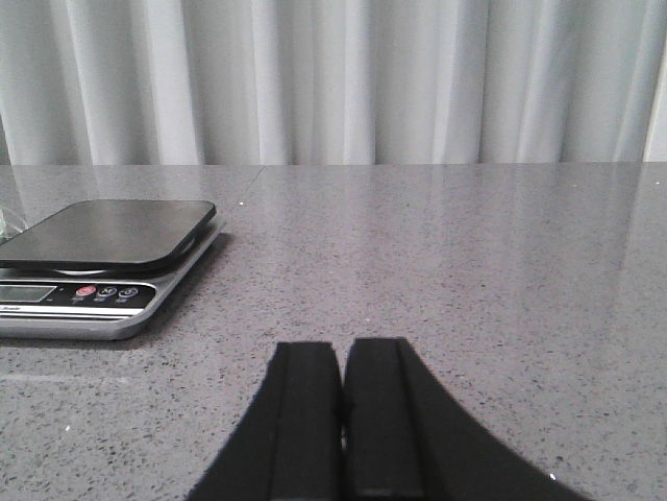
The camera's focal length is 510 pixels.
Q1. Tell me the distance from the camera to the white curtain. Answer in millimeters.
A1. Roughly 754 mm from the viewpoint.

